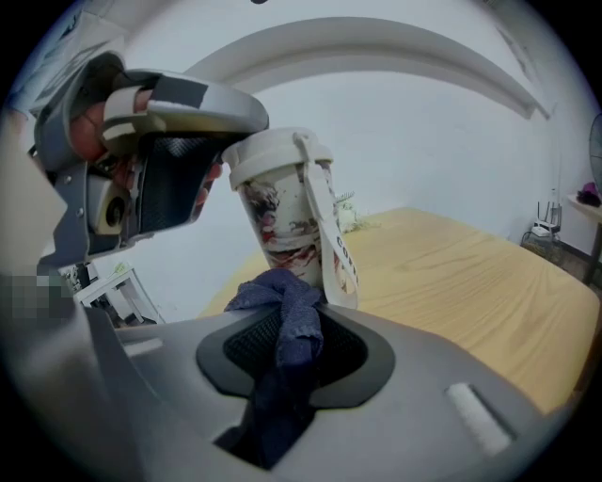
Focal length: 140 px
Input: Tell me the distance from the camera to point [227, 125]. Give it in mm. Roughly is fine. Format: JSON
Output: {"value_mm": 63}
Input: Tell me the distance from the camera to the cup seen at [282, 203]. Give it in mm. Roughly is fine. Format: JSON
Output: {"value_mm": 82}
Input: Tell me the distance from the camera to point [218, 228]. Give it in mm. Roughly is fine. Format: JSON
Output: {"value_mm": 595}
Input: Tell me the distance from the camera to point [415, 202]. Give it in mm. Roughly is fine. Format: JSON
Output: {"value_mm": 471}
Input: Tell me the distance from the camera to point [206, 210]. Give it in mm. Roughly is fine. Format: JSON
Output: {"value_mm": 576}
